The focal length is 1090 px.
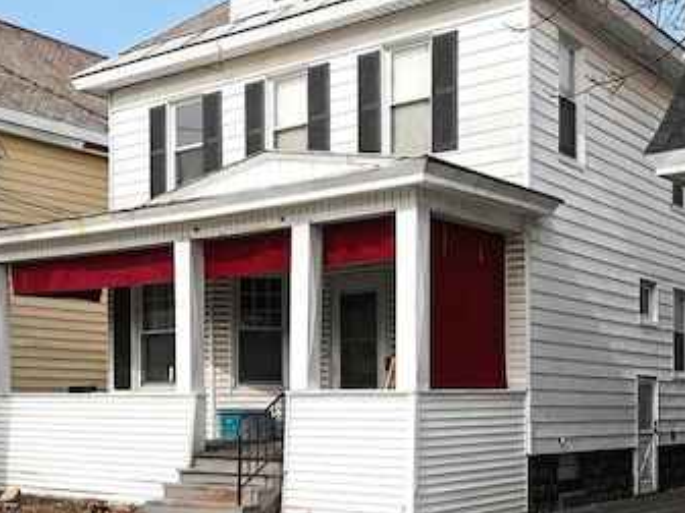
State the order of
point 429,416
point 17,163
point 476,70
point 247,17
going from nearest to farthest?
point 429,416
point 476,70
point 247,17
point 17,163

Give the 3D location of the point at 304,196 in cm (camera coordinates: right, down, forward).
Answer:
(-43, -68, 1232)

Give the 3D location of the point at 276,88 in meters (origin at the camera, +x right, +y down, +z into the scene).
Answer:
(-0.97, -2.46, 15.86)

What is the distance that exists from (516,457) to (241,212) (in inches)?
173

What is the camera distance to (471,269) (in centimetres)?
1284

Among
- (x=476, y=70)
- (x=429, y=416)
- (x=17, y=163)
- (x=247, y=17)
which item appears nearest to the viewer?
(x=429, y=416)

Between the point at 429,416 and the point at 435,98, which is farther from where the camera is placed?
the point at 435,98

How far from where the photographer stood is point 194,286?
548 inches

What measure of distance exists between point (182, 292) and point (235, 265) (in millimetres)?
795

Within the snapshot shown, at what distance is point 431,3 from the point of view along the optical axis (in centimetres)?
1396

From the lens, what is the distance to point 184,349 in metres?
13.8

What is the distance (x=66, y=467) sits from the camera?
14.9 meters

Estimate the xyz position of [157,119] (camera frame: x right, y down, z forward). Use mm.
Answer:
(-2950, -2202, 17378)

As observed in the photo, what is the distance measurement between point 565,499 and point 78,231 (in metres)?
7.38

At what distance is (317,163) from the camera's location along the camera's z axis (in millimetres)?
12752

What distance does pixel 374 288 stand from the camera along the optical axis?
1505 centimetres

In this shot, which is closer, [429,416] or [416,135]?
[429,416]

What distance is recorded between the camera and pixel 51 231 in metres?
15.2

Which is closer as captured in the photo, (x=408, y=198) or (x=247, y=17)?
(x=408, y=198)

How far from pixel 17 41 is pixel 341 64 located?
40.2ft

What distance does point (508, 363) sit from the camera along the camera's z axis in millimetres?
13400

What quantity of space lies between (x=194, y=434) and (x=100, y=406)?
1.78 m

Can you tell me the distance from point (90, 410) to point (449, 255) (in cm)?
560
